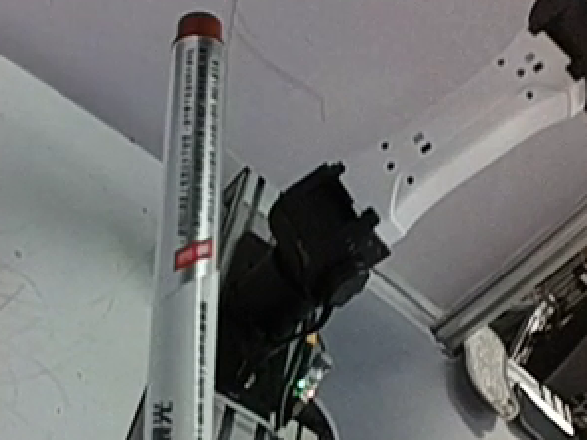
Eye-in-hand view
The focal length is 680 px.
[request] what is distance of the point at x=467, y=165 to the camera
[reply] 47.3 centimeters
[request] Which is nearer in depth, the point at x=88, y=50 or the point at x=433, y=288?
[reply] The point at x=88, y=50
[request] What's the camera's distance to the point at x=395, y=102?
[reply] 66.8 centimeters
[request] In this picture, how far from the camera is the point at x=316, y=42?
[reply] 64.1 centimeters
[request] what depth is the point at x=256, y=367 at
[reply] 52.5 centimeters
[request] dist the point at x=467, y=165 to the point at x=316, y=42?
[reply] 23.5 centimeters
